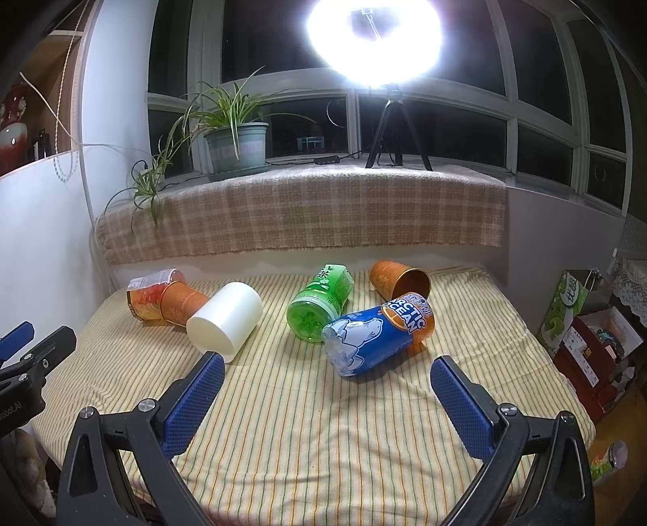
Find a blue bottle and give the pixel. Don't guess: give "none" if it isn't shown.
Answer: <378, 334>
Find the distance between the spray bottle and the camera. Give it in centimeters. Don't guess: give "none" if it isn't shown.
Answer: none
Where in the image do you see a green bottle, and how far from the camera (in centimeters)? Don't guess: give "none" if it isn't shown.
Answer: <322, 302>, 30.0 cm
